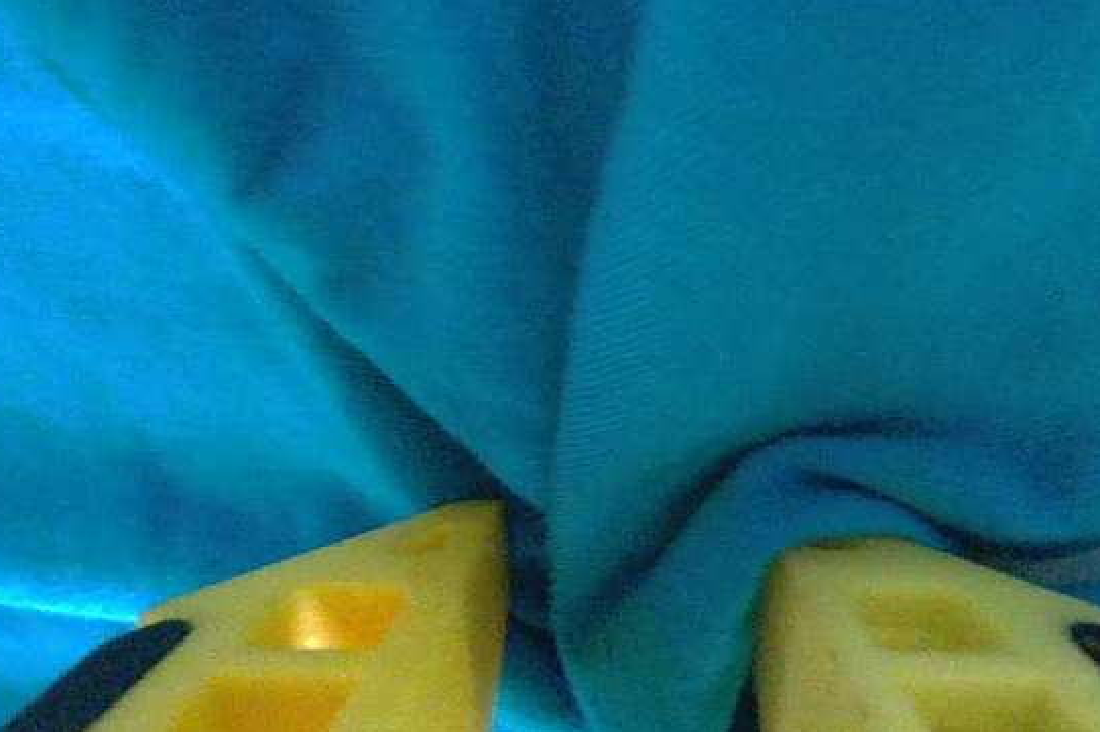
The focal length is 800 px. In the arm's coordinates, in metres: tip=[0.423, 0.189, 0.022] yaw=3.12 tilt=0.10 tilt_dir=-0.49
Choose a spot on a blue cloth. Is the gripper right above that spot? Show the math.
Blue cloth: at (718, 167)
Spot straight below the gripper: (629, 539)
Offset right in the picture ≈ 0.008 m
Offset up in the picture ≈ 0.047 m
Picture right, in the arm's axes = (cos(yaw), sin(yaw)) = (cos(3.12), sin(3.12)) = (-1.000, 0.022)
Picture up, in the arm's axes = (-sin(yaw), cos(yaw)) = (-0.022, -1.000)
Move = offset right × picture right + offset up × picture up = 0.008 × (-1.000, 0.022) + 0.047 × (-0.022, -1.000) = (-0.009, -0.047) m
Target = tip + move = (0.423, 0.189) + (-0.009, -0.047) = (0.414, 0.142) m
Distance to move = √((-0.009)² + (-0.047)²) = 0.048 m
Lined up (within 0.02 m)? 0.048 ≥ 0.02, so no
